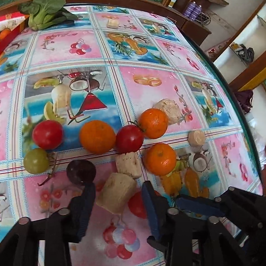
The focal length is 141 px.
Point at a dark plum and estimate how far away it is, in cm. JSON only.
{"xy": [81, 171], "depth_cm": 12.0}
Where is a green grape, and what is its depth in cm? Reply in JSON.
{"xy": [36, 161], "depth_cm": 11.2}
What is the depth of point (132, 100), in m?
0.19
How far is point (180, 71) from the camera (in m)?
0.25
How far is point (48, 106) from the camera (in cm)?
15.3
